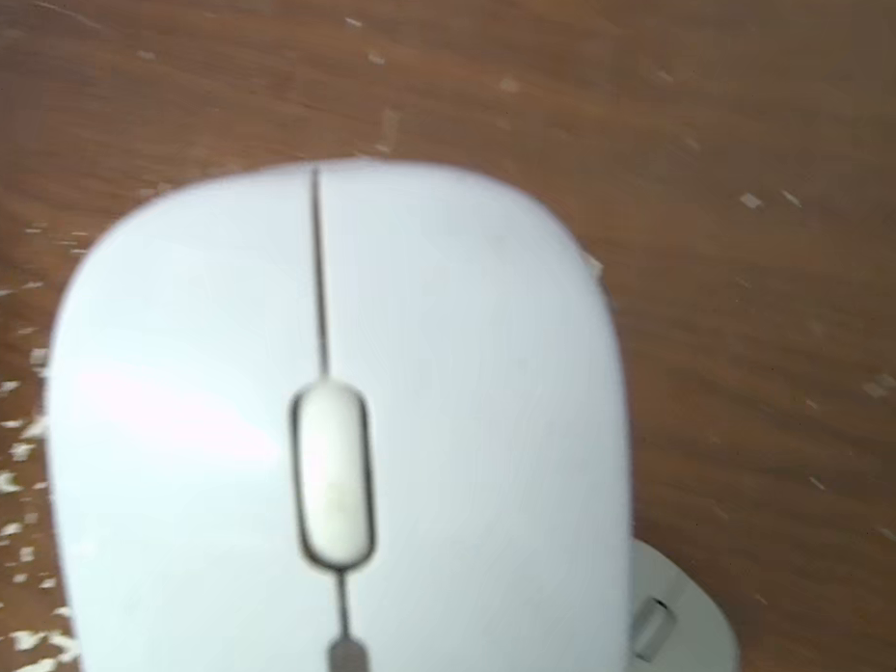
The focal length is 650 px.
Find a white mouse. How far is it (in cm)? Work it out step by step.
Position in the image: (341, 408)
Edge pixels: (63, 570), (629, 549)
Apparent size = √((629 - 63)² + (570 - 549)²) = 566 px
True size ≈ 5.6 cm
Distance = focal length · true size / apparent size = 650 · 5.6 / 566 = 6.4 cm
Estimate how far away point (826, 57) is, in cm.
26.4
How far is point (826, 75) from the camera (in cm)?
26.2
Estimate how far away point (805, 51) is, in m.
0.266
